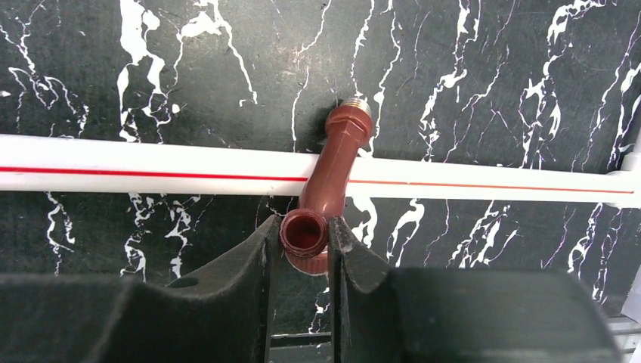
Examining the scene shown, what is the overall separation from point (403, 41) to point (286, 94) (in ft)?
0.275

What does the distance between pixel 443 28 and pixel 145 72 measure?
183 mm

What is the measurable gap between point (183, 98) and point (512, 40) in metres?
0.230

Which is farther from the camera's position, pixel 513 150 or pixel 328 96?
pixel 513 150

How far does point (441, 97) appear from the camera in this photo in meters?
0.228

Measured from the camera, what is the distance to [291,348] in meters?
0.240

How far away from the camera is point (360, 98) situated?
0.680 ft

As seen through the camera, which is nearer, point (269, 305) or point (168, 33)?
point (269, 305)

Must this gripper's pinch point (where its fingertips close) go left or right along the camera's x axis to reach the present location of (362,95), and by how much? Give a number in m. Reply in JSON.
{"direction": "right", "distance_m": 0.034}

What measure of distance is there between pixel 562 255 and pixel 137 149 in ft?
1.239

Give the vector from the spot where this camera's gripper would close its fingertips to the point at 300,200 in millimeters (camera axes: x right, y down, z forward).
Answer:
(-2, -10, 10)

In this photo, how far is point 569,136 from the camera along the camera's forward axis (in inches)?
11.08

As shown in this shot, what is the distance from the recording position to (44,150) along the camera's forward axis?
0.144 metres

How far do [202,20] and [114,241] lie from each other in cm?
12.8

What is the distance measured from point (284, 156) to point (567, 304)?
16.2cm

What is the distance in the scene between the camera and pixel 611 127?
29.7cm

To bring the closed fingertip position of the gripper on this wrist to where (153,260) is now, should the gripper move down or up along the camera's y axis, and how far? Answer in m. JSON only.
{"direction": "down", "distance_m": 0.026}

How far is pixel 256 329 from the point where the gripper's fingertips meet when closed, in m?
0.064

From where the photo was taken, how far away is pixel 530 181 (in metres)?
0.253

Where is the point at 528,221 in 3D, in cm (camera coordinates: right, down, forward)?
(18.6, 3.3, 29.2)

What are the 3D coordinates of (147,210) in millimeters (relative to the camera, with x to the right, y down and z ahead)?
(-97, 14, 182)

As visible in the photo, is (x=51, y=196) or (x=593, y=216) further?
(x=593, y=216)

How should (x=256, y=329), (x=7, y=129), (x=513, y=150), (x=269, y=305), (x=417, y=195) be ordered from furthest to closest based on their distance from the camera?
(x=513, y=150) → (x=417, y=195) → (x=7, y=129) → (x=269, y=305) → (x=256, y=329)

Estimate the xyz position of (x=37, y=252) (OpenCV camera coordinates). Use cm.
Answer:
(-14.8, 3.5, 16.9)

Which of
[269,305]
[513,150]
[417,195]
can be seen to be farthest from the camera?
[513,150]

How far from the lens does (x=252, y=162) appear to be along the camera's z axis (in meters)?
0.176

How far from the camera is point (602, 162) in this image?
0.305 m
